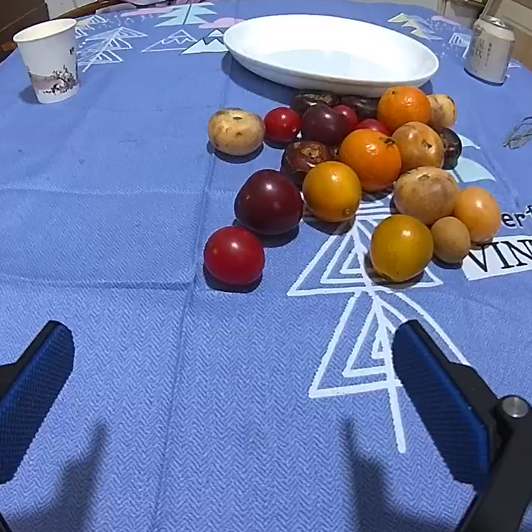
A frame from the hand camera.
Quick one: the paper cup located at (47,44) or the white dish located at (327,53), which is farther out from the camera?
white dish
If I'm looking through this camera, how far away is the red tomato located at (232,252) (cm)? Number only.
20.0
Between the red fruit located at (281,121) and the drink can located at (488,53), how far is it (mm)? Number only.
363
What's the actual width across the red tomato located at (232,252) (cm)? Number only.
3.2
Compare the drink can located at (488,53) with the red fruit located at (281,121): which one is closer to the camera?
red fruit
